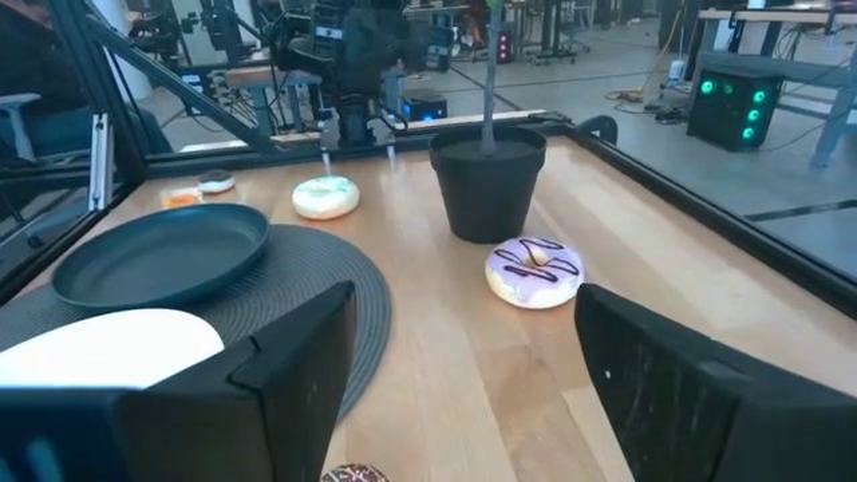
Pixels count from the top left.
### How close are the fingertips to the pink-iced donut at (533,267), distance-wise? Answer in inches.
Approximately 10.5 in.

